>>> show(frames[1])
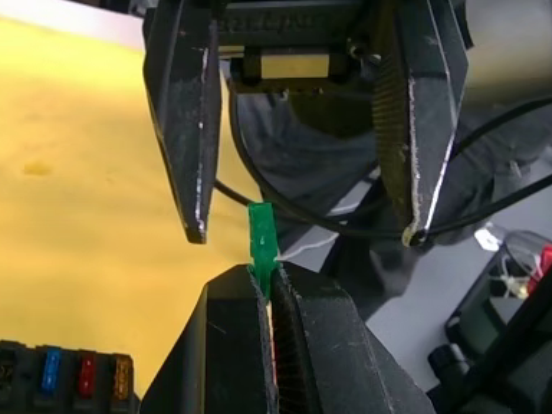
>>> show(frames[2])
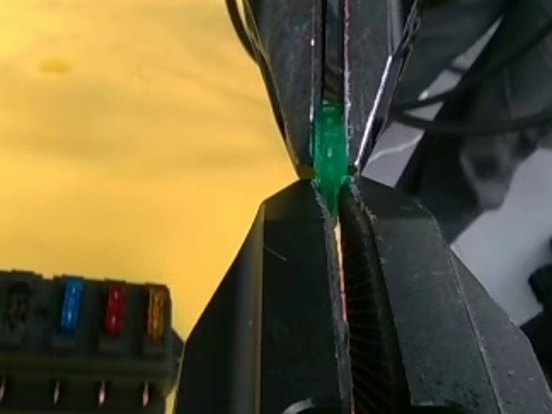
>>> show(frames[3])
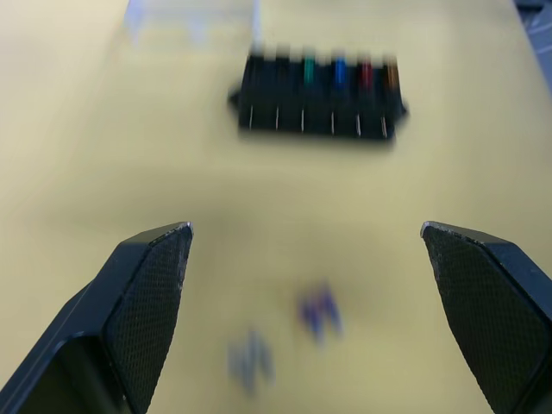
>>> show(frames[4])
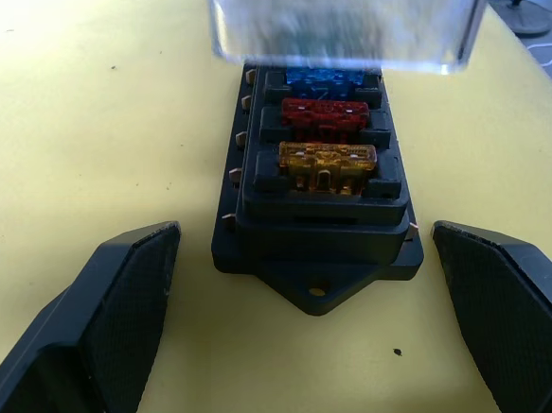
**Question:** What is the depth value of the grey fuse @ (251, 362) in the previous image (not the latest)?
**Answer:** 134mm

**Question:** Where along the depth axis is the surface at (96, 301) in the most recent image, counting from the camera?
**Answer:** 61mm

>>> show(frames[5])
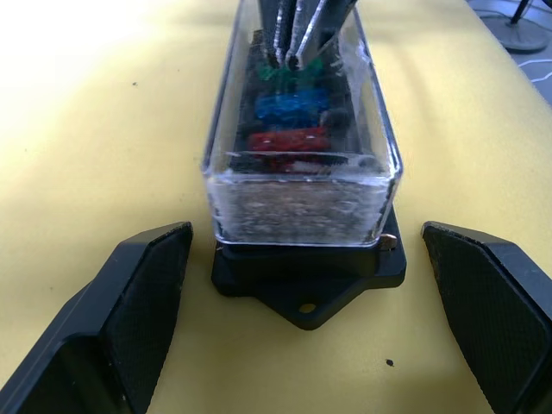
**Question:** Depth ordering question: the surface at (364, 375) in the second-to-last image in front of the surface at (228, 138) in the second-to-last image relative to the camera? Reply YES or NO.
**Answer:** YES

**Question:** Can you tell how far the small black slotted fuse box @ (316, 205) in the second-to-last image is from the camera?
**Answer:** 79mm

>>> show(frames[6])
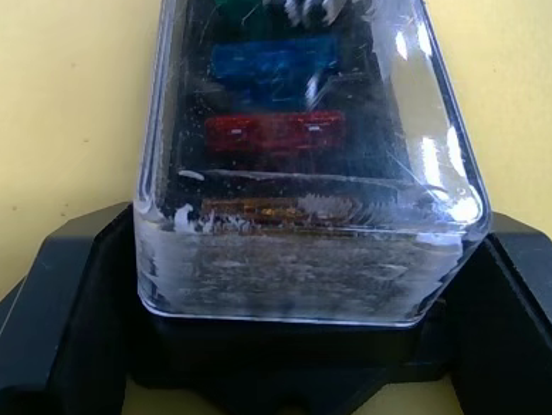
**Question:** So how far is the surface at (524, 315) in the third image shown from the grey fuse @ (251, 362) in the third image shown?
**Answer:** 101mm

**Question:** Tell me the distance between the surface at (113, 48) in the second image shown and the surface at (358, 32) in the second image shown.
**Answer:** 319mm

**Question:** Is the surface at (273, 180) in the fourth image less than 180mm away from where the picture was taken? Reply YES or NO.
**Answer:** YES

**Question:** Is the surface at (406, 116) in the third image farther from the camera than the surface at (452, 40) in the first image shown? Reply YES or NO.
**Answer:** YES

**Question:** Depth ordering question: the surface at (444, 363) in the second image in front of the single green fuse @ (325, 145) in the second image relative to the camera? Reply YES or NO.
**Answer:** YES

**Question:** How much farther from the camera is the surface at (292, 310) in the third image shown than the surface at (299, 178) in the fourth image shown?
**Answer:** 66mm

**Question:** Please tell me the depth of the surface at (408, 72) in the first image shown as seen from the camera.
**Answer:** 128mm

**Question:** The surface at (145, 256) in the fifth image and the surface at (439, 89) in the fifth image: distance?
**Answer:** 144mm

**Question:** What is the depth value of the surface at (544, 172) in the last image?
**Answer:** 115mm

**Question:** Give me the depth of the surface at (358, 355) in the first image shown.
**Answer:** 69mm

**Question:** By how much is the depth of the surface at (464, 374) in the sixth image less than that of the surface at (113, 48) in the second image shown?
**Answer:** 320mm

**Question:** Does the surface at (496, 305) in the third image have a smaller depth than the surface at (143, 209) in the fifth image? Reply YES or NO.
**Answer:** YES

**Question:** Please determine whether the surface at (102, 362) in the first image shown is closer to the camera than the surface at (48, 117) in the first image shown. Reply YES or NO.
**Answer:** YES

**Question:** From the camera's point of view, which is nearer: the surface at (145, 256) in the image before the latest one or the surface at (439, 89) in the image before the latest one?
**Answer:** the surface at (145, 256) in the image before the latest one

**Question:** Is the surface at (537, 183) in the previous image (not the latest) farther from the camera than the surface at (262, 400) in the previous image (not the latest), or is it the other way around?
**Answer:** the surface at (537, 183) in the previous image (not the latest)

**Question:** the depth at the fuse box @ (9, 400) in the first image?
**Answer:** 201mm

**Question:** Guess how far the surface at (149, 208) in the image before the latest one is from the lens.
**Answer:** 111mm

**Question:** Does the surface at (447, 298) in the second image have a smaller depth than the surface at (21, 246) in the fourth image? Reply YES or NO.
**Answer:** YES

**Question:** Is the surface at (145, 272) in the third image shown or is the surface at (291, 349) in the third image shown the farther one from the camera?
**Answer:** the surface at (291, 349) in the third image shown

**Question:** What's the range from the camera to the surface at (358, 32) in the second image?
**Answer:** 107mm

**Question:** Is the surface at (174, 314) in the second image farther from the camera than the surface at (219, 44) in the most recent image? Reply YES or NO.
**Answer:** YES

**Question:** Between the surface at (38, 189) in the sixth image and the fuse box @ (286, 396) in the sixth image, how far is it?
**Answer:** 62mm

